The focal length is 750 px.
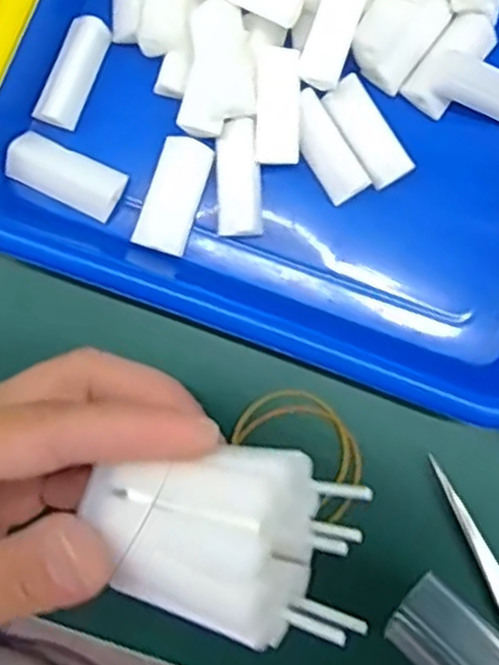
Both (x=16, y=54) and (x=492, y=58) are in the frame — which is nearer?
(x=16, y=54)

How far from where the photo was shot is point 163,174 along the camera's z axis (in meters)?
0.29

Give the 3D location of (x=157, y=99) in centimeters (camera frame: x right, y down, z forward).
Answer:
(-3.8, -9.5, 29.4)

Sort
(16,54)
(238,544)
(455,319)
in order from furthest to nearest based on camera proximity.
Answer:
(455,319) > (16,54) > (238,544)

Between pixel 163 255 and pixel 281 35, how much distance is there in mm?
104

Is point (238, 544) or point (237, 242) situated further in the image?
point (237, 242)

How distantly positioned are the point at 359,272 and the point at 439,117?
0.242 feet

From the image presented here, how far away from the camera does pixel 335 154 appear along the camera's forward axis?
295 mm

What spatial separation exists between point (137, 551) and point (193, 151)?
0.15m

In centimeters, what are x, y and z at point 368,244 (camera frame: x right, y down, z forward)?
(4.9, -3.7, 30.3)

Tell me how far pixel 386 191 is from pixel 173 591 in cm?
17.3

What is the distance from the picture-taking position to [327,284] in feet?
1.00

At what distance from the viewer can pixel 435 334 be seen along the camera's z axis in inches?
11.95

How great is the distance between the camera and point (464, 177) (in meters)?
0.31

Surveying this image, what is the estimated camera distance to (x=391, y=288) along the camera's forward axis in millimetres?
305

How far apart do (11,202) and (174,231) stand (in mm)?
64

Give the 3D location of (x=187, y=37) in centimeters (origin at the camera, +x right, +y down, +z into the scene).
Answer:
(-2.5, -11.7, 28.1)

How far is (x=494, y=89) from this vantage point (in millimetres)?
297

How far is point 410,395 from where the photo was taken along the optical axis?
302 mm

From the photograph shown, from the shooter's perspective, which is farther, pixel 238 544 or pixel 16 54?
pixel 16 54

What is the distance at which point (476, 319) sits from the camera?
0.994ft

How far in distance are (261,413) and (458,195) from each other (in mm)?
120

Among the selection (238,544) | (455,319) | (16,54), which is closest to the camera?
(238,544)
